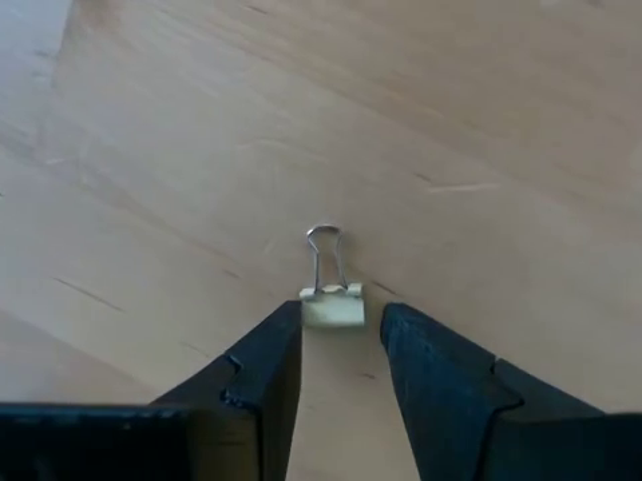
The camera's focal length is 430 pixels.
Depth reading at point 56,394 in cm? Return JSON.
=> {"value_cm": 12.1}
Depth reading at point 563,167 in cm? Return JSON.
=> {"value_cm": 9.7}
Depth reading at point 285,209 in cm? Return JSON.
=> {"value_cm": 10.4}
Depth reading at point 558,239 in cm? Return JSON.
=> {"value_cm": 10.0}
Depth reading at point 79,344 in cm? Return JSON.
=> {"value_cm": 11.7}
Depth reading at point 438,72 in cm? Return JSON.
=> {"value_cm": 9.5}
Camera-to-point 475,309 range in cm? Return JSON.
=> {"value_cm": 10.5}
Point 285,209 and point 79,344: distance in cm? Return JSON.
=> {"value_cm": 7.0}
